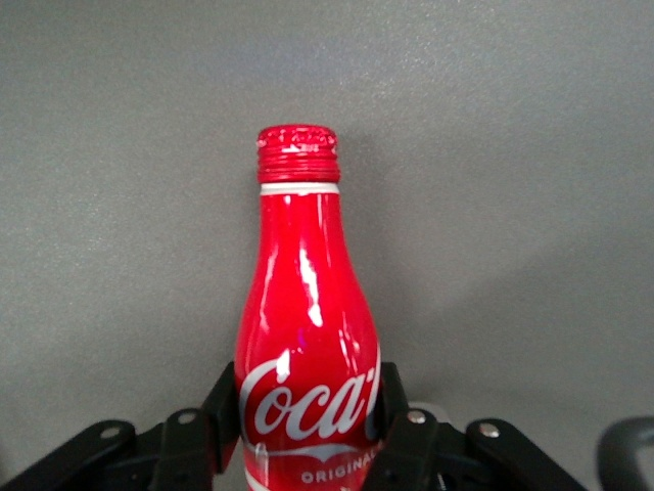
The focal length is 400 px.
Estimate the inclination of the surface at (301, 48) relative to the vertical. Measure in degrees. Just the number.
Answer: 90
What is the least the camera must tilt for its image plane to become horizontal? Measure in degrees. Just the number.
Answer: 5
